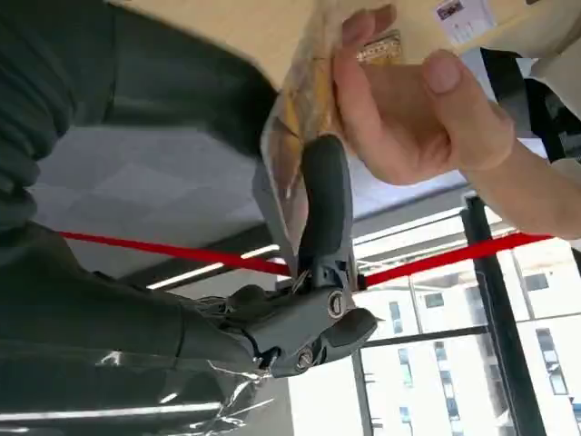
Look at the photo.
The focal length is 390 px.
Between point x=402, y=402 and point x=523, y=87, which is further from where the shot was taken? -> point x=402, y=402
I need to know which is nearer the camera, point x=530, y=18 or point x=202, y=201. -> point x=530, y=18
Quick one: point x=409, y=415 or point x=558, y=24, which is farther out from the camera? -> point x=409, y=415
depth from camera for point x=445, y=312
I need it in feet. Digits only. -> 11.4
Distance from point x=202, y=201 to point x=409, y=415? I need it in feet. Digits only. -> 8.3
